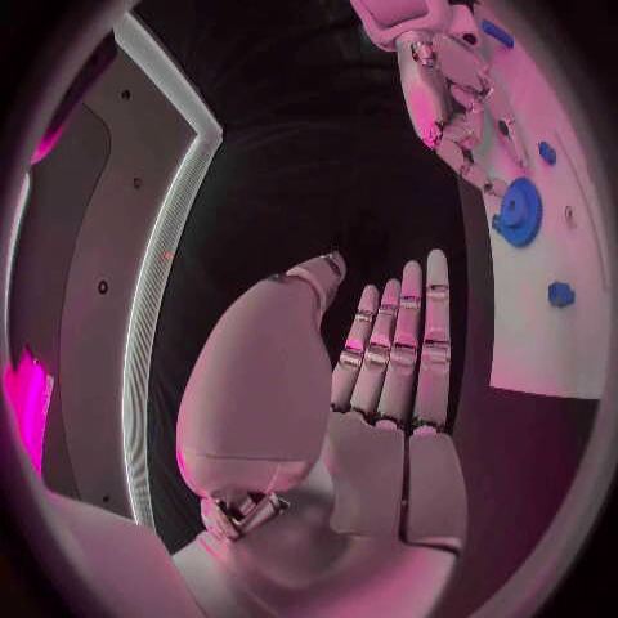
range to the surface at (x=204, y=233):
83.8 cm
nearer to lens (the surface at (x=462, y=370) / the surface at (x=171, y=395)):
The surface at (x=462, y=370)
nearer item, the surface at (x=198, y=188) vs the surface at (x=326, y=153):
The surface at (x=326, y=153)
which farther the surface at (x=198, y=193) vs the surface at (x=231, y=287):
The surface at (x=198, y=193)
